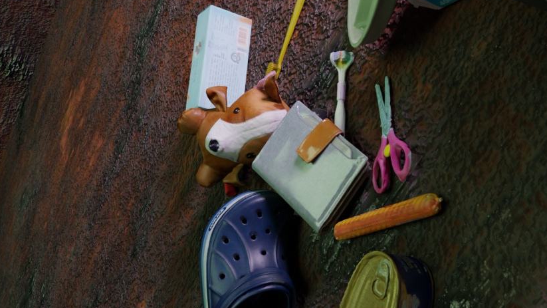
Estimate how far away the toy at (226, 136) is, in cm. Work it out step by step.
Opposite edges: (179, 130), (280, 96)
Physical size ≈ 14.2 cm
Size in the image = sqrt((280 - 179)^2 + (130 - 96)^2) = 107 px
Focal length ≈ 610 px
Distance = focal length * physical size / size in the image = 610 * 14.2 / 107 = 81.0 cm
